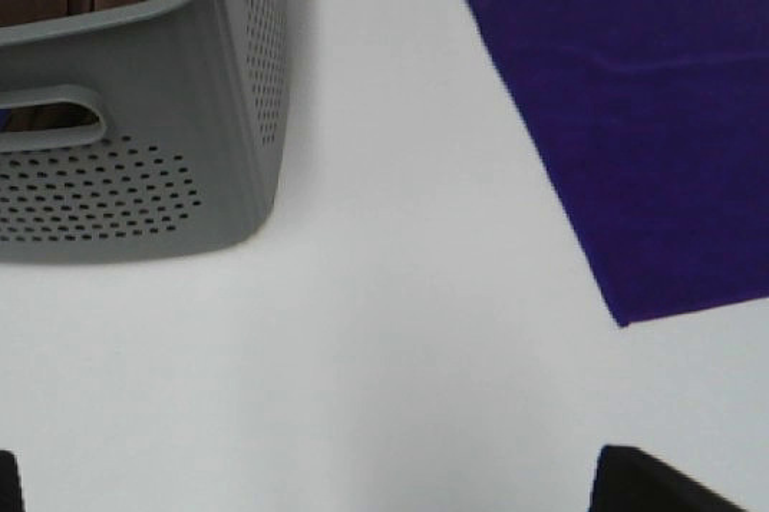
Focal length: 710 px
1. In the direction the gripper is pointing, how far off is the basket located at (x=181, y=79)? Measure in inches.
Roughly 9.3 in ahead of the tips.
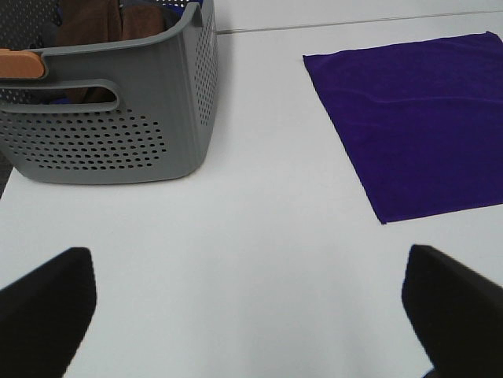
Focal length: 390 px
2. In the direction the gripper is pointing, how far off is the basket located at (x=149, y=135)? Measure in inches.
Roughly 11.4 in ahead of the tips.
